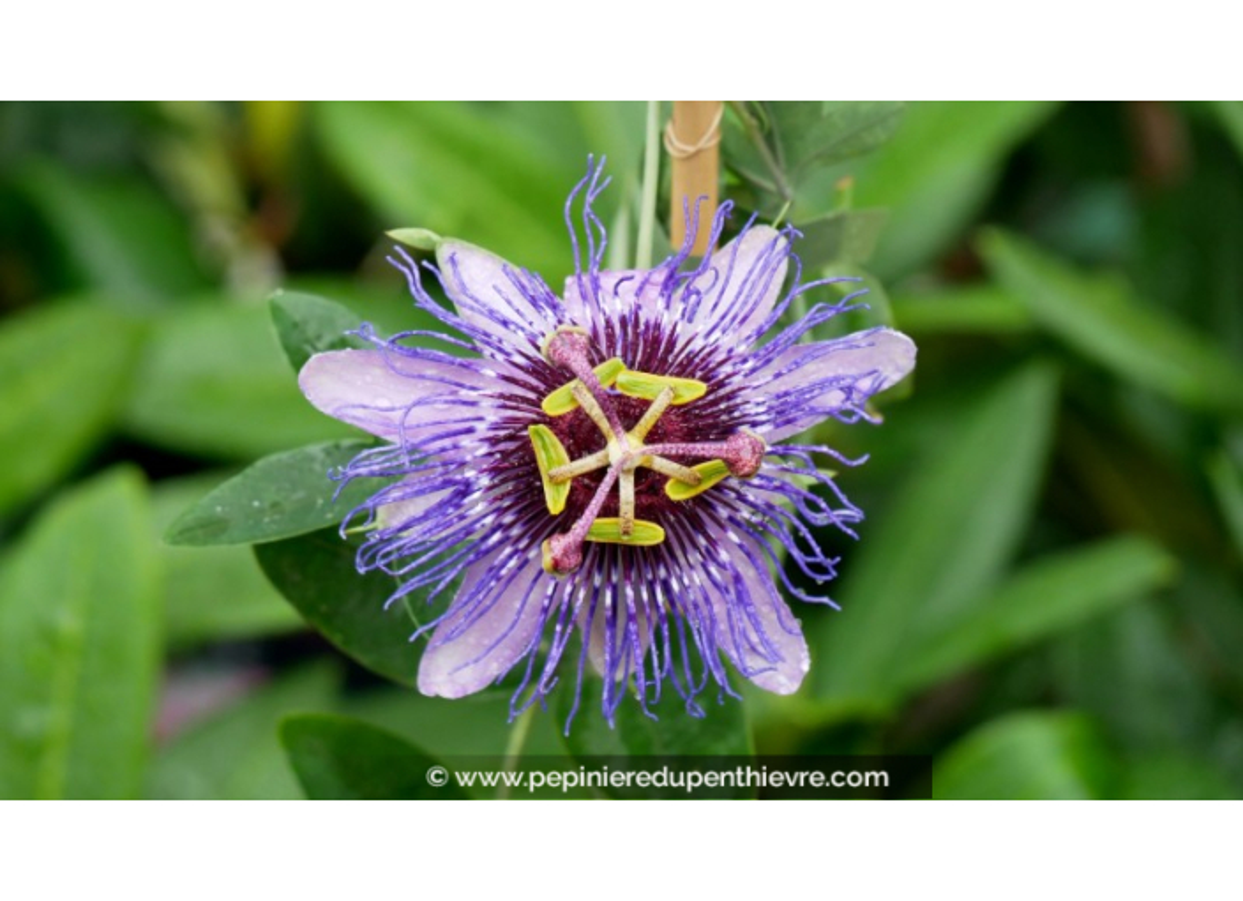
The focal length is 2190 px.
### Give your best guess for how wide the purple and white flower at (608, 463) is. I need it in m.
The purple and white flower at (608, 463): about 0.081 m.

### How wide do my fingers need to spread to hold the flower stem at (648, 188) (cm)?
Probably around 0.2 cm.

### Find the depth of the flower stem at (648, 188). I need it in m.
The camera is 0.319 m from the flower stem at (648, 188).

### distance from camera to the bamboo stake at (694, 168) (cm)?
Depth: 31.2 cm.

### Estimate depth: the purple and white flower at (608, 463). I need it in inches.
Approximately 11.8 in.

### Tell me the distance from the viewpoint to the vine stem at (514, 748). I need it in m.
Close to 0.333 m.

